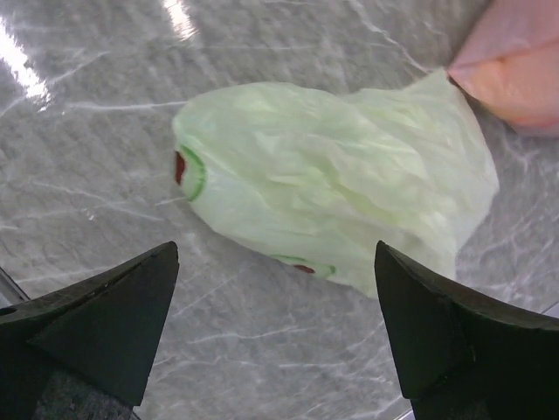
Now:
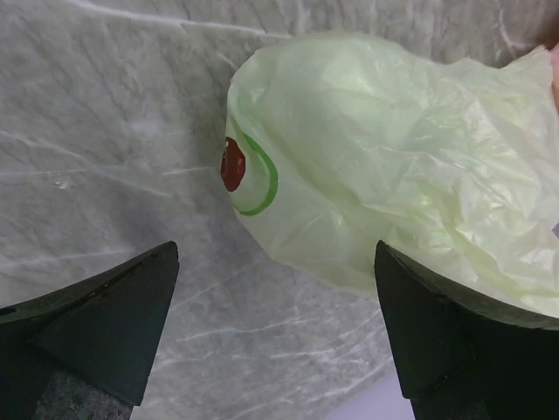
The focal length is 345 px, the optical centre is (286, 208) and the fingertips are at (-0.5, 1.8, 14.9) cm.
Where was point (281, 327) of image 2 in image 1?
[281, 335]
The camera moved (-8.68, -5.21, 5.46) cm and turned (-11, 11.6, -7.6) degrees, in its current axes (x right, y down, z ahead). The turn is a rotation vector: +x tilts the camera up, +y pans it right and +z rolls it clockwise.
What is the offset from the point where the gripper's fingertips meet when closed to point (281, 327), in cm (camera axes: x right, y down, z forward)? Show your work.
In image 1: (281, 335)
Lens distortion: small
Corrected for the turn = (281, 335) rotated by (11, -11.6, 7.6) degrees = (200, 260)
Shift in x = 200 - 281 = -81 px
Pixels from centre = 200 - 286 = -86 px
Depth = (focal length · move right - pixels from centre · move ahead) / shift = (345 · (-8.68) - (-86) · 5.46) / (-81) = (-2994.6 - (-469.56)) / (-81) = -2525.04 / (-81) = 31.2 cm
Right of the camera = (x - centre x) · depth / focal length = (281 - 286) · 31.2 / 345 = -0.5 cm
Down from the camera = (y - centre y) · depth / focal length = (327 - 208) · 31.2 / 345 = 10.8 cm
From the fingertips = (right, down, depth) - fingertips = (-0.5, 10.8, 31.2) - (-0.5, 1.8, 14.9) = (0.0, 9.0, 16.3) cm
If I closed now, would that point be between the fingertips? no
